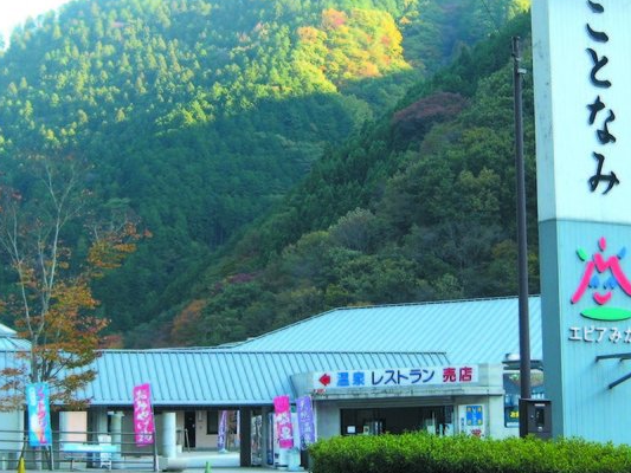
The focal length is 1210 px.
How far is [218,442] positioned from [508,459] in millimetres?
42624

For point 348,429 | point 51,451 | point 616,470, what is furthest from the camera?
point 348,429

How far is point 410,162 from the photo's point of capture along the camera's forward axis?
72.6 meters

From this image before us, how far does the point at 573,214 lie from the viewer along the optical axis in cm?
1785

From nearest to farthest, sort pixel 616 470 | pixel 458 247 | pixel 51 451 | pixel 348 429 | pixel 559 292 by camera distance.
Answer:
1. pixel 616 470
2. pixel 559 292
3. pixel 51 451
4. pixel 348 429
5. pixel 458 247

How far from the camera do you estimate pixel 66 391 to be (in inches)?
1332

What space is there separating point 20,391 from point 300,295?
104 ft

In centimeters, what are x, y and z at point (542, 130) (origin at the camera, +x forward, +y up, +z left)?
(1800, 159, -340)

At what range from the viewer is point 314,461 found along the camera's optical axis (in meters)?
15.8

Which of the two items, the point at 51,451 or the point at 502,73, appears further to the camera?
the point at 502,73

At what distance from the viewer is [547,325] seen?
17770mm

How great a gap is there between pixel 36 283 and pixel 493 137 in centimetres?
3630

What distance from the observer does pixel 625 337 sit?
1802cm

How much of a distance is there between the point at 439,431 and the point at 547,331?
18.6 metres

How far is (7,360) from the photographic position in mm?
39942

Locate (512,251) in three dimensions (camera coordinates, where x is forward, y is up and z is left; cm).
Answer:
(6158, -75, -1003)

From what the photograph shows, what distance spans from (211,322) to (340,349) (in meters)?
27.7

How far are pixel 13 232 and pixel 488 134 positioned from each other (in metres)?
34.1

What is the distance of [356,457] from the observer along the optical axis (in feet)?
45.9

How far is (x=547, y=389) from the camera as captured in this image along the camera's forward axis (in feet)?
58.0

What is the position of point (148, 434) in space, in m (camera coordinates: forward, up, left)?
(34.56, -5.60, 4.71)

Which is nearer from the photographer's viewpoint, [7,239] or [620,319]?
[620,319]

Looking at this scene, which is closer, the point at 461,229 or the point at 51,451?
the point at 51,451
